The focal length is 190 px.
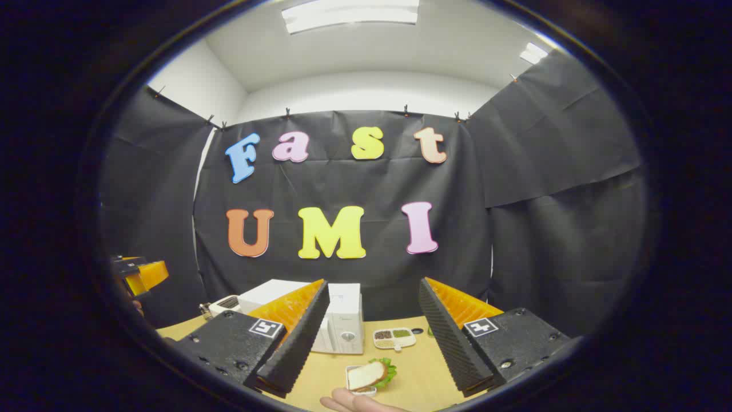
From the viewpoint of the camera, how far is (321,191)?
98.8 centimetres

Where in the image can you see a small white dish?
(372,391)

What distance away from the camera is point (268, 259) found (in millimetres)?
866

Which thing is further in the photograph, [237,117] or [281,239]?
[237,117]

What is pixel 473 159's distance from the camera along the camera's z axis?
3.354 ft

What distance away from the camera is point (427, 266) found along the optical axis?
90.7cm

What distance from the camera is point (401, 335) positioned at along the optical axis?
0.579 m

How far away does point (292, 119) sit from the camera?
3.379 ft

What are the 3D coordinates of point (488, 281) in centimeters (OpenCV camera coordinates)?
(72.9, 49.9, 86.1)

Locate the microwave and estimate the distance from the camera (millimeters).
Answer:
(343, 321), 455 millimeters

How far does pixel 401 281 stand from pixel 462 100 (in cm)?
194.1

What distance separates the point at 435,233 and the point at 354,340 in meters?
0.718

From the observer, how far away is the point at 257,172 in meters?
0.931

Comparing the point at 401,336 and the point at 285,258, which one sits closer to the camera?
the point at 401,336

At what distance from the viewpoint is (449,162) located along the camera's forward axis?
3.356 feet

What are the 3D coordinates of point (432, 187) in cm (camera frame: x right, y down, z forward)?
(36.3, -14.3, 99.4)

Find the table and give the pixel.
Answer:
(412, 365)

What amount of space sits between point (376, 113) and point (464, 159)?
0.683m

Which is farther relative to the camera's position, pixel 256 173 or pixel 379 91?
pixel 379 91

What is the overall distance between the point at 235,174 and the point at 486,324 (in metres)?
1.236
